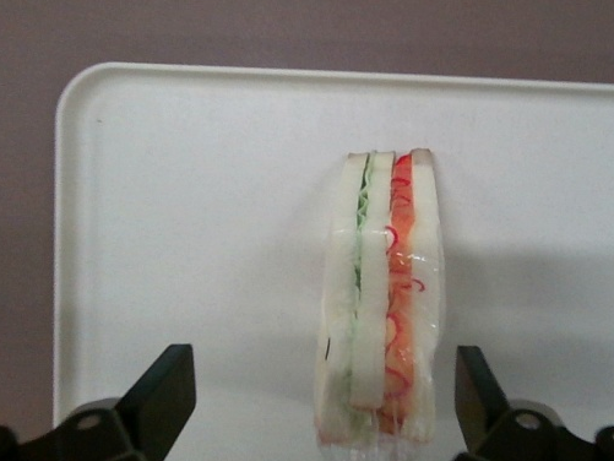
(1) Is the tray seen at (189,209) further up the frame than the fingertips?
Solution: yes
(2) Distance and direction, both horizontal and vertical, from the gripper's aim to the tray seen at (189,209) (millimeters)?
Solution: left 86 / up 31
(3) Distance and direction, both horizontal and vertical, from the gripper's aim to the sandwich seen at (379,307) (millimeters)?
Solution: right 18 / up 7
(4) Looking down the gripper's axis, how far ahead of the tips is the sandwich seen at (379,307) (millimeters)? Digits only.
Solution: 25
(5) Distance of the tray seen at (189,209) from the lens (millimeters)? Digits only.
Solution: 269
